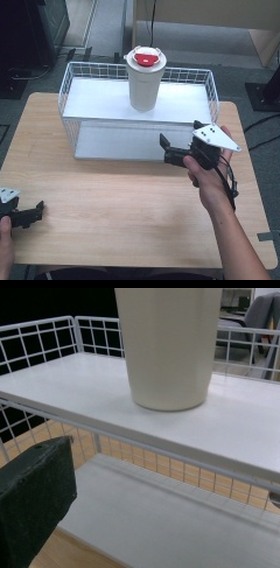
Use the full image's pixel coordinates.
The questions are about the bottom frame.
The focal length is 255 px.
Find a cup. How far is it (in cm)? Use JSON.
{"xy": [168, 348], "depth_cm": 19.1}
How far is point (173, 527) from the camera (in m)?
0.327
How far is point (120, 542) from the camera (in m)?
0.310
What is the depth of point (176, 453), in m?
0.189
